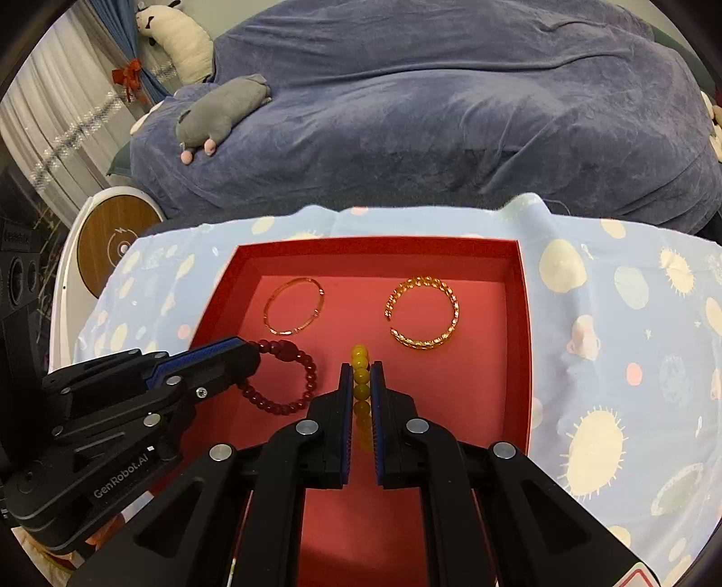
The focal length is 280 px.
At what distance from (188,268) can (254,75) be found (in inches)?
41.73

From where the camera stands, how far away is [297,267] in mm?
255

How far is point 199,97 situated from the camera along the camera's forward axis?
87.8 centimetres

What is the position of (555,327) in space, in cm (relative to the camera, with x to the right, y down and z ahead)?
(14.3, 1.8, 17.1)

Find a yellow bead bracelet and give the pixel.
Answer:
[362,392]

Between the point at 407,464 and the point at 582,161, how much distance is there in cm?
77.4

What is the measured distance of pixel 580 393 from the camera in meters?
0.134

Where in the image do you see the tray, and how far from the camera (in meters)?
(521, 362), 0.141 meters

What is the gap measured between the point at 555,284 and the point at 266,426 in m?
0.254

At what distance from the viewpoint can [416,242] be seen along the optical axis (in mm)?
196

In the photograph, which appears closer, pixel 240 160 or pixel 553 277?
pixel 553 277

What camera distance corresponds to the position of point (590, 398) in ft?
0.429

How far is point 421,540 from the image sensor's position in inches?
5.03

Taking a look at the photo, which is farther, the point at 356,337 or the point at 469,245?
the point at 356,337

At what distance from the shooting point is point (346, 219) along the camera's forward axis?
0.964 ft

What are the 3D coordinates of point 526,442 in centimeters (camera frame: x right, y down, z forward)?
(8.0, 6.8, 10.7)

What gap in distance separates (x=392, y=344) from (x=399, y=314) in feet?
0.081

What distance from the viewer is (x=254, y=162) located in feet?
2.402

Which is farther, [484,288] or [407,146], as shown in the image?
[407,146]
